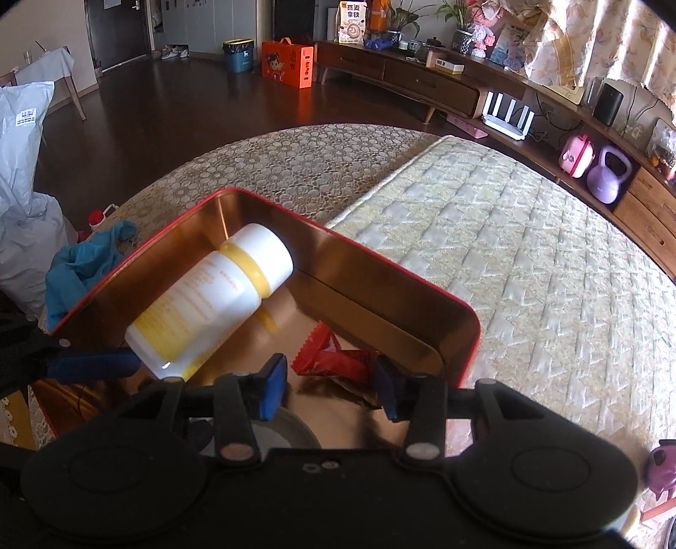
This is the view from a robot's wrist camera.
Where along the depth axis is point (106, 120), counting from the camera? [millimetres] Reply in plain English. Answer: Point (106, 120) is at a depth of 1687 millimetres.
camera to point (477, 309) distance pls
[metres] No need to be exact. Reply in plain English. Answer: Looking through the camera, point (477, 309) is about 0.22 metres away.
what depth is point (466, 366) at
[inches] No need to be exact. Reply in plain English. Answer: The z-distance from the camera to point (466, 366) is 5 inches.
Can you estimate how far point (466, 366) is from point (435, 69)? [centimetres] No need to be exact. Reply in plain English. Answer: The real-world distance between point (435, 69) and point (466, 366) is approximately 169 centimetres.
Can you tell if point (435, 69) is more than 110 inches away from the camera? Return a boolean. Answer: False
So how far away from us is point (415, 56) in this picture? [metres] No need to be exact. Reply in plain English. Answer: From the lens, point (415, 56) is about 1.33 metres away.
